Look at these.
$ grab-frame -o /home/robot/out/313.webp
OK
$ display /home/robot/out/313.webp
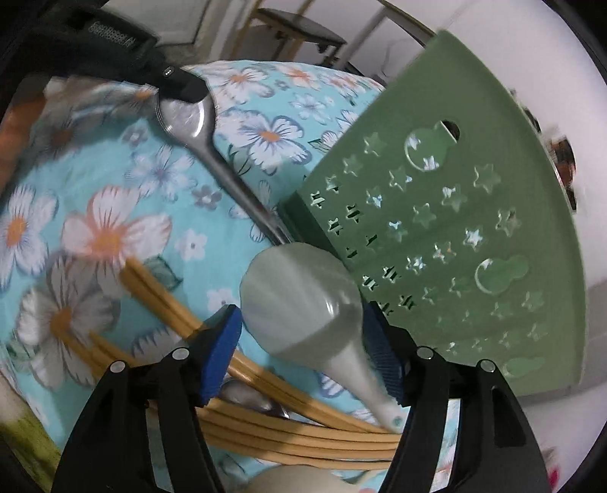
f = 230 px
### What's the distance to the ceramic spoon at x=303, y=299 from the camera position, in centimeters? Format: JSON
{"result_cm": 12.2}

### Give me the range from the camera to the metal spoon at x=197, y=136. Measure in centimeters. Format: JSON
{"result_cm": 13.7}

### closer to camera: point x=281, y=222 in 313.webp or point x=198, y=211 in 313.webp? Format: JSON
{"result": "point x=198, y=211 in 313.webp"}

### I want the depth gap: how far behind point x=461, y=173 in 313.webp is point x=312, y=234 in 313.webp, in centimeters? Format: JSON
{"result_cm": 8.4}

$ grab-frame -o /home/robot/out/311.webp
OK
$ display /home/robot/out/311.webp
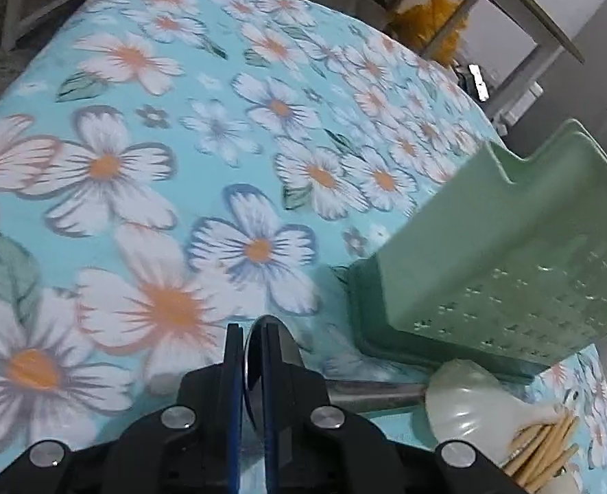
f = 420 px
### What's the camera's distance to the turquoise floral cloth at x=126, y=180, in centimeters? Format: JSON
{"result_cm": 17.3}

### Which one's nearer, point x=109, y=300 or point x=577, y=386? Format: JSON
{"result": "point x=109, y=300"}

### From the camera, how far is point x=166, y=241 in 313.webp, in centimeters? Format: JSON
{"result_cm": 11.8}

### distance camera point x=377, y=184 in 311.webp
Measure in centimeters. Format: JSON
{"result_cm": 29.8}

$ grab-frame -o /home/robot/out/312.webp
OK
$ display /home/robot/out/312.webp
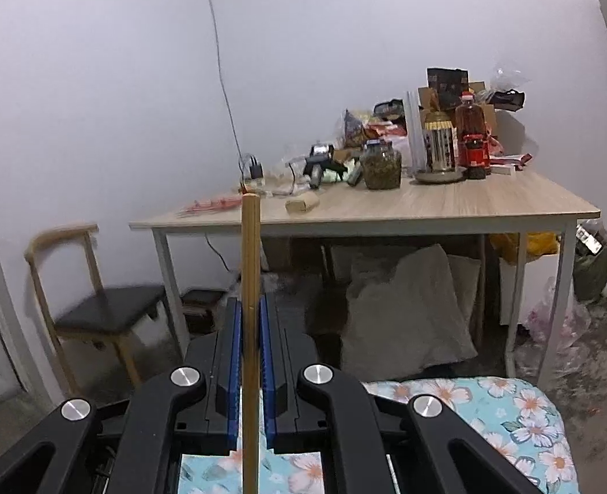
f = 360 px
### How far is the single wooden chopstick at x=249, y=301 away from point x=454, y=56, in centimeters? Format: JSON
{"result_cm": 202.8}

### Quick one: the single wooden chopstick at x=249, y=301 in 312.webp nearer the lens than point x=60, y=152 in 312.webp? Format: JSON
{"result": true}

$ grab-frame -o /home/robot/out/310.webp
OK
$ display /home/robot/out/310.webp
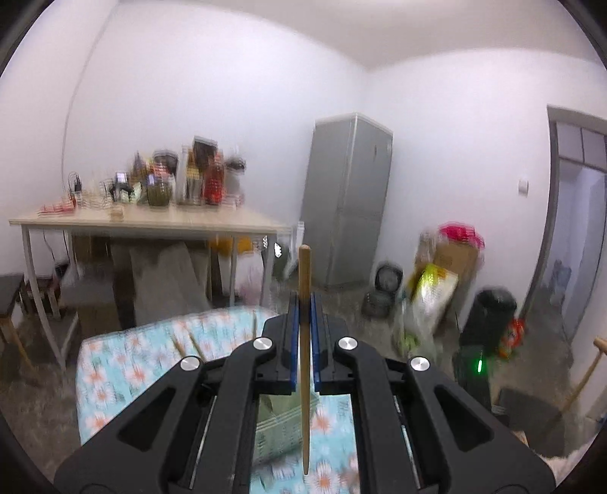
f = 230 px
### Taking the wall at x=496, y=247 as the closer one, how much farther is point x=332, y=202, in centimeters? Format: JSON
{"result_cm": 68.3}

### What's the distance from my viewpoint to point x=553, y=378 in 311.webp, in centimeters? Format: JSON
{"result_cm": 30.7}

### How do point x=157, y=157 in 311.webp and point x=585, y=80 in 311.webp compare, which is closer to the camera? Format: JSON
{"result": "point x=157, y=157 in 311.webp"}

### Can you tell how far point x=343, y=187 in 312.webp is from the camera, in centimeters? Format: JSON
{"result_cm": 117.6}

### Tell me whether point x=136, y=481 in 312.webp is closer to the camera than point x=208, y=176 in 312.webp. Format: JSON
{"result": true}

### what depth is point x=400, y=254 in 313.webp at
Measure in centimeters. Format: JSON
{"result_cm": 12.1}

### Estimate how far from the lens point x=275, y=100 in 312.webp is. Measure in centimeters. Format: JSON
{"result_cm": 211.0}

